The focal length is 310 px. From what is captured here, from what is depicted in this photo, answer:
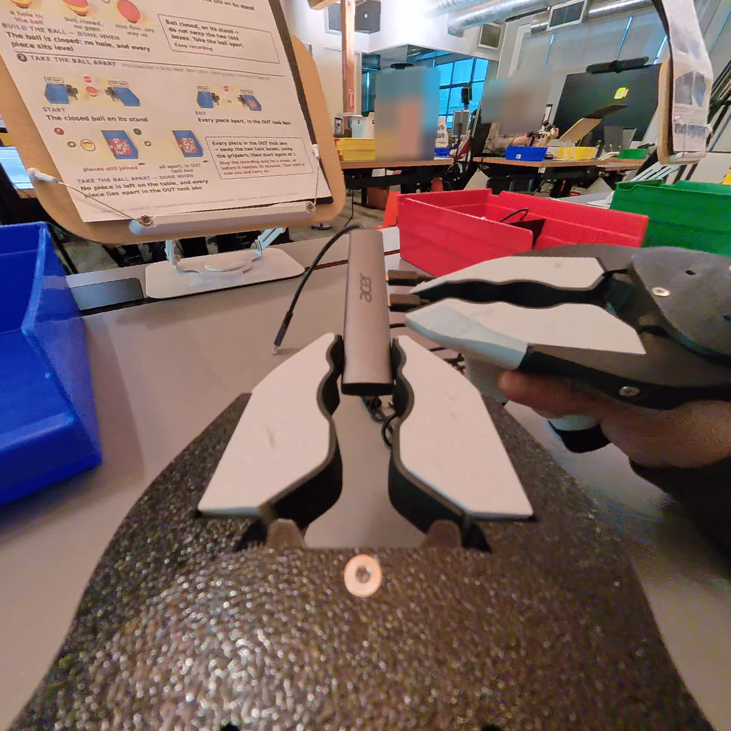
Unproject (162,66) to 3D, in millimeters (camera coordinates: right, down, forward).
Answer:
(-218, -321, 329)

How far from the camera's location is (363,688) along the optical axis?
1.52 inches

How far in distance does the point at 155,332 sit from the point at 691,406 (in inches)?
17.00

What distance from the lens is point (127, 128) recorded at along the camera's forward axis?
315mm

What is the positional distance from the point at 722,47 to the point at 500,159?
208.88 inches

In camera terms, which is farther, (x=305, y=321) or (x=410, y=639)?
(x=305, y=321)

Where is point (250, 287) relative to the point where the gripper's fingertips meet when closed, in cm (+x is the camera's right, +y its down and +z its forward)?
(-16.8, -10.4, 30.8)

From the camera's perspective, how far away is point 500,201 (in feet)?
1.87

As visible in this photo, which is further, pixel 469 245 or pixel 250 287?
pixel 250 287

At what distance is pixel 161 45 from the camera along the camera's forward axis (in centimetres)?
32.8

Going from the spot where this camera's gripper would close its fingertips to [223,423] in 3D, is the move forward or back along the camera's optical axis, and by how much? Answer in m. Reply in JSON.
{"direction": "back", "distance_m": 0.061}

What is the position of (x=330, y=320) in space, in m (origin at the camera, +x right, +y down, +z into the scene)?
(-0.042, -0.054, 0.373)

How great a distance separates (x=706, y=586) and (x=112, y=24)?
637 mm

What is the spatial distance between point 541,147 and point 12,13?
11.403ft

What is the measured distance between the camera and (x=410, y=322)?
14.8 cm

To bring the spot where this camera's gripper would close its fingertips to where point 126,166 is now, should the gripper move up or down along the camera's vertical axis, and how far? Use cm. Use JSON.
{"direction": "up", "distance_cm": 19.3}

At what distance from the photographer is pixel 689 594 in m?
0.15

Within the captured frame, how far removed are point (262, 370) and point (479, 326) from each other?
220 mm

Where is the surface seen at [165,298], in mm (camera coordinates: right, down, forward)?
(-273, -92, 419)

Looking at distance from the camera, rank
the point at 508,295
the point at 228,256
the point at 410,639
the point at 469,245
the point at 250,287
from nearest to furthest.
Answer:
the point at 410,639, the point at 508,295, the point at 469,245, the point at 250,287, the point at 228,256

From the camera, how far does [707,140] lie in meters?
0.91

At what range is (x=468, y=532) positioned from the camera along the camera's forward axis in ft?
0.21

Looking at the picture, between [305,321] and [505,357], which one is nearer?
[505,357]

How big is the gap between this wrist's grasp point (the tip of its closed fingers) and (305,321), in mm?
242

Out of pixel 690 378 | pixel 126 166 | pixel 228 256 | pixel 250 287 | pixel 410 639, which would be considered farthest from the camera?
pixel 228 256

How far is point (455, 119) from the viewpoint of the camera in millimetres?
4352

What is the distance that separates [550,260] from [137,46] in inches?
18.15
